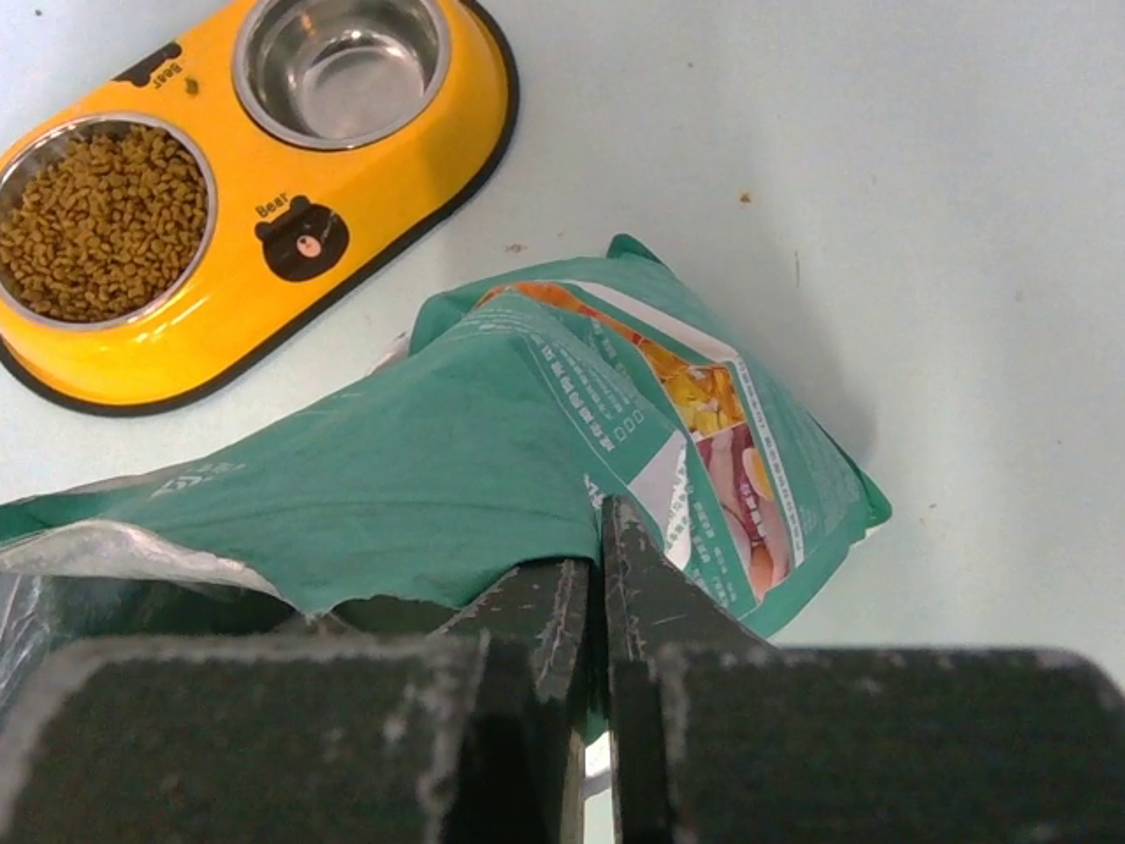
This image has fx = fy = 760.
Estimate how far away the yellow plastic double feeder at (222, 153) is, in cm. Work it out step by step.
Actual size ~ 19.0 cm
Opposite edges: (158, 52), (323, 309)
Size in pixels = sqrt((323 - 158)**2 + (309 - 52)**2) = 305 px
Depth = focal length * actual size / size in pixels = 760 * 19.0 / 305 = 47.3 cm
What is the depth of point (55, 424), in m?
0.46
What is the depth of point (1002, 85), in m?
0.51
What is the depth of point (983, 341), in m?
0.47
